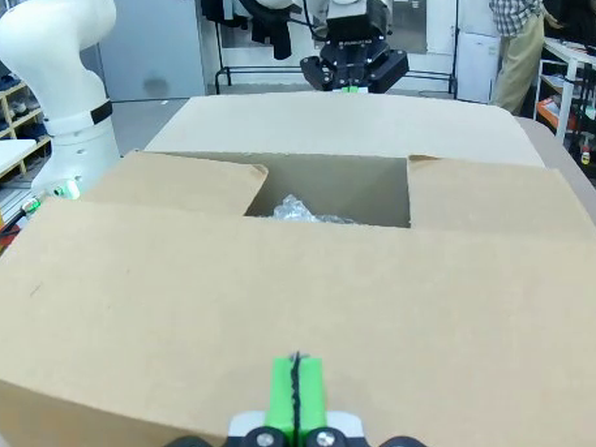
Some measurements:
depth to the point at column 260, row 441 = 10.5 cm
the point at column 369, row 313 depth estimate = 19.7 cm
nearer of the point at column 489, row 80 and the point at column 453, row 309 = The point at column 453, row 309
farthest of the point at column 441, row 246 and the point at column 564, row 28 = The point at column 564, row 28
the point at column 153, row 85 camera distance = 378.0 cm
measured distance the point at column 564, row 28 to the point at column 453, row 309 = 376.4 cm
